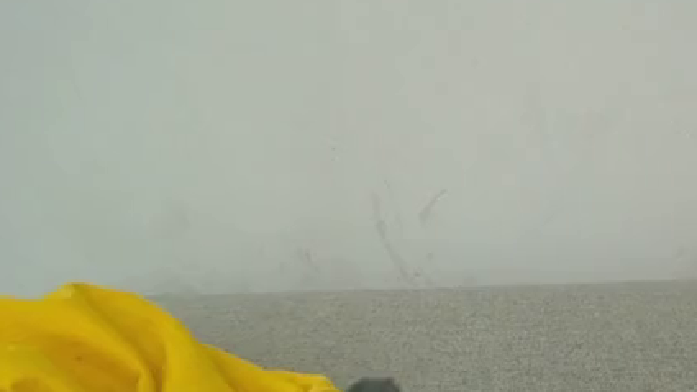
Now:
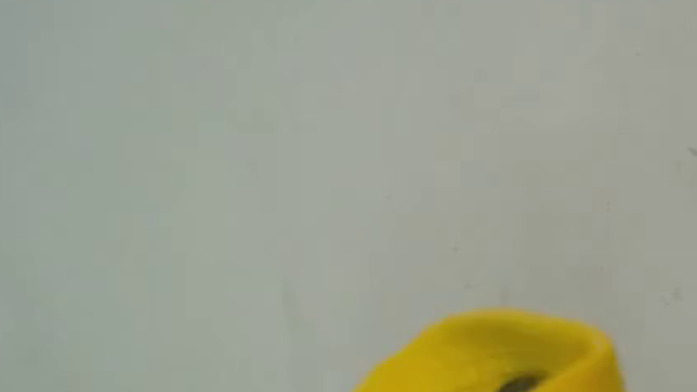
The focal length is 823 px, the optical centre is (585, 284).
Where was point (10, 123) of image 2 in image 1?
out of view
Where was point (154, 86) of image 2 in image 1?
out of view
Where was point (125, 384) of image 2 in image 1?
out of view
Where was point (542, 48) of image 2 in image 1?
out of view
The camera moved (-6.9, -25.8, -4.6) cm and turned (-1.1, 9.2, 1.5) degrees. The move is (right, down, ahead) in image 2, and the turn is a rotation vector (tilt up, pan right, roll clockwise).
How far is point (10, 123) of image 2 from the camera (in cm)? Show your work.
Match in image 1: out of view, so can't triangulate
Depth ≈ 38.7 cm
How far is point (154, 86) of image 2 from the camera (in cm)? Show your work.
Match in image 1: out of view, so can't triangulate
Depth ≈ 39.1 cm
